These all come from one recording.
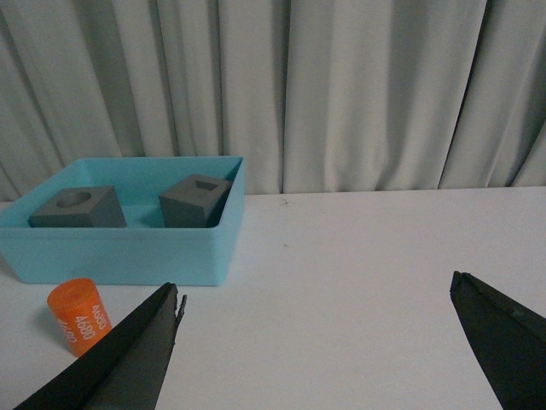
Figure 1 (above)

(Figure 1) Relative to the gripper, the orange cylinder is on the left.
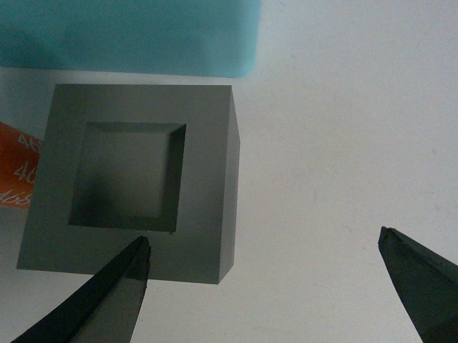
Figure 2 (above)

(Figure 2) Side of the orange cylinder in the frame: left.
